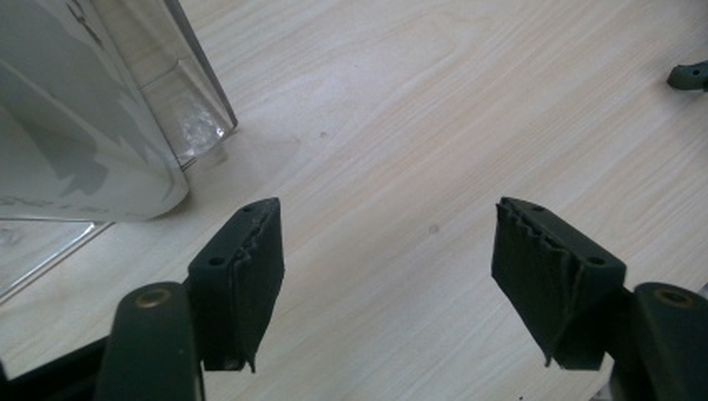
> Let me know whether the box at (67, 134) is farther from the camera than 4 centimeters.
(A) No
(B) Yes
(B) Yes
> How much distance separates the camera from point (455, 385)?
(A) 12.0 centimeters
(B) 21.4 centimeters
(B) 21.4 centimeters
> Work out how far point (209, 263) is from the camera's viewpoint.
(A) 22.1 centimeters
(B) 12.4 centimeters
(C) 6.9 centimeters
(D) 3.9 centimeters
(C) 6.9 centimeters
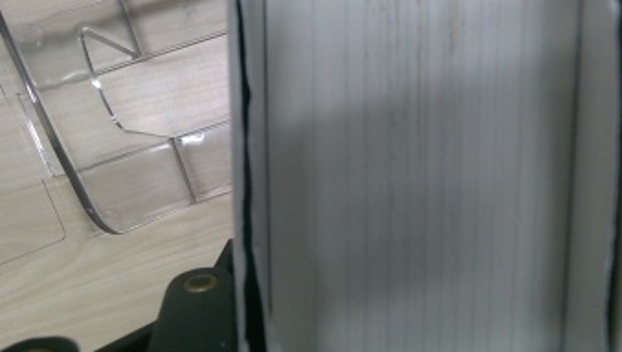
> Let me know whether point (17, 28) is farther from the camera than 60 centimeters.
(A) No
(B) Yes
(A) No
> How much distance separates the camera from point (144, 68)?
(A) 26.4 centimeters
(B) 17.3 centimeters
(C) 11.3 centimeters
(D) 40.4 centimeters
(A) 26.4 centimeters
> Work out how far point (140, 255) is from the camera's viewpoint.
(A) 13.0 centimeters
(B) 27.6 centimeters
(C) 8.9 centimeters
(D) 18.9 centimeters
(B) 27.6 centimeters
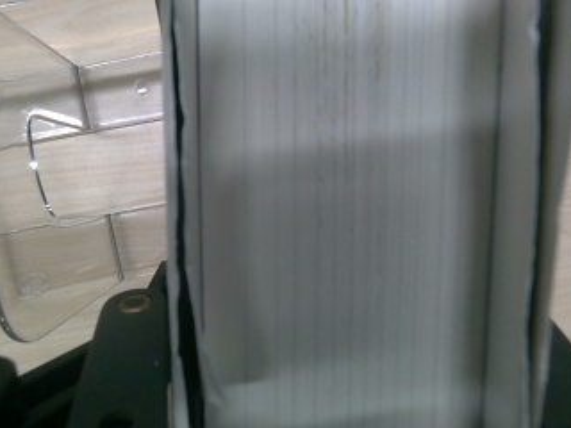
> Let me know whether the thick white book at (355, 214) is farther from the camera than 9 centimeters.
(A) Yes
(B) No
(B) No
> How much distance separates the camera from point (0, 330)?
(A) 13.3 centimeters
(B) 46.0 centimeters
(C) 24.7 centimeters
(C) 24.7 centimeters
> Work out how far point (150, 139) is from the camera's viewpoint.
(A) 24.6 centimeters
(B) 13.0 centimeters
(A) 24.6 centimeters
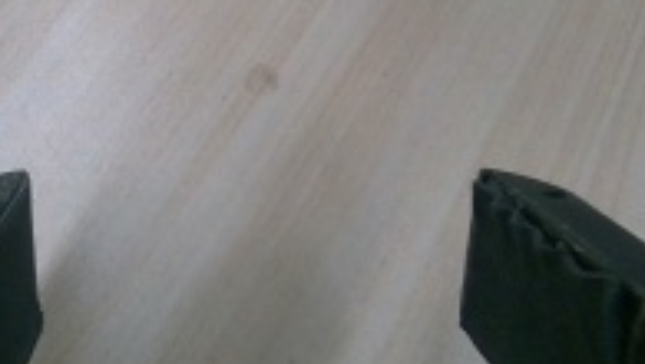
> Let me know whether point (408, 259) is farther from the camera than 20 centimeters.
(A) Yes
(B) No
(B) No
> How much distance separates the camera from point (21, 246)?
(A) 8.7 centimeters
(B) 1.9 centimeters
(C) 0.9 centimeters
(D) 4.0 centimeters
(A) 8.7 centimeters
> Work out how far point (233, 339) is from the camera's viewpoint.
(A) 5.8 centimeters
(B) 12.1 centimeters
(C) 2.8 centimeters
(B) 12.1 centimeters
